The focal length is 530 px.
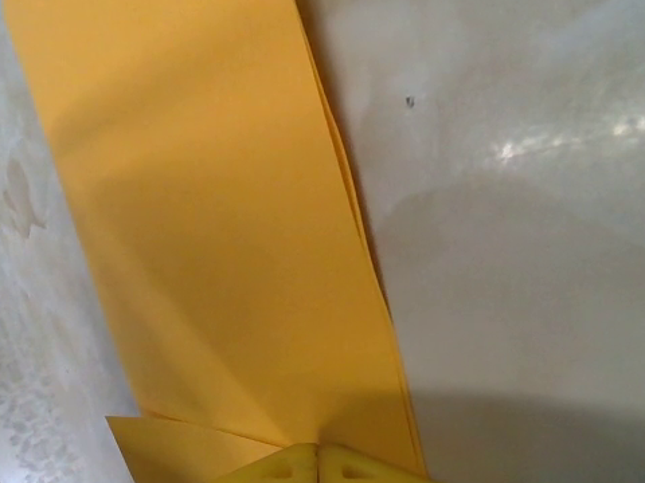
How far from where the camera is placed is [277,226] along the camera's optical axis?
83 millimetres

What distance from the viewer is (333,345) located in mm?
81

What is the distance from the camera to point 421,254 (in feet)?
0.213

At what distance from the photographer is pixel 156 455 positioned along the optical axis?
0.145m

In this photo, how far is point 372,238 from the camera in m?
0.070

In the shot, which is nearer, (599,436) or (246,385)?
(599,436)

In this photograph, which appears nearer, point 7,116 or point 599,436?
point 599,436

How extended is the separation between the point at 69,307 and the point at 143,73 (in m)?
0.114

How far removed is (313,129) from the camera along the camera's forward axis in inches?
2.82

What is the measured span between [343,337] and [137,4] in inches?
2.71

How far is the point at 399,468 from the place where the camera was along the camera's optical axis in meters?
0.078

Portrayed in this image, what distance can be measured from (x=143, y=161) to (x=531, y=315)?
0.272 ft

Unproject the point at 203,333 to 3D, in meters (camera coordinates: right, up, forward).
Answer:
(-0.025, -0.020, 0.111)

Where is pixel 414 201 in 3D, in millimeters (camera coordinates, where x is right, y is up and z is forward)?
(11, 5, 64)

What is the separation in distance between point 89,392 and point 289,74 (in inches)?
6.63

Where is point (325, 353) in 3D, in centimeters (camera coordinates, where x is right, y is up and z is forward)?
(0.1, -1.8, 8.3)

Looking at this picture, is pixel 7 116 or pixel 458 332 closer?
pixel 458 332

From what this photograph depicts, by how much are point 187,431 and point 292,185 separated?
0.081 meters

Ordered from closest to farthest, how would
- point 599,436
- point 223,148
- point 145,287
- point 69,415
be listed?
point 599,436
point 223,148
point 145,287
point 69,415

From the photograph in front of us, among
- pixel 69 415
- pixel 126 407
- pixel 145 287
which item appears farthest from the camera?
pixel 69 415

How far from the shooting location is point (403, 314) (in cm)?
6.9

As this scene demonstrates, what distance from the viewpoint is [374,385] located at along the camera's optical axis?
3.02 inches
